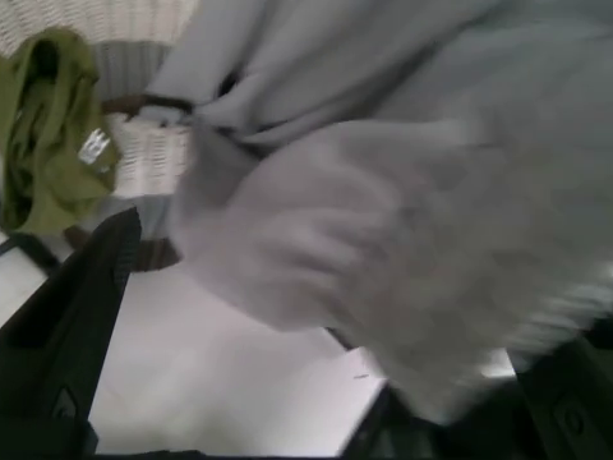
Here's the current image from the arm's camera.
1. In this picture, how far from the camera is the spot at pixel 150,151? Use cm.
50.0
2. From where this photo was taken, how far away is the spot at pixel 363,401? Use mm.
918
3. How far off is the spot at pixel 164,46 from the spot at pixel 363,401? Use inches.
32.6
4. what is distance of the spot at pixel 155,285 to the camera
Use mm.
826
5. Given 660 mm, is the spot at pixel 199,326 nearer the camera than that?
Nope.
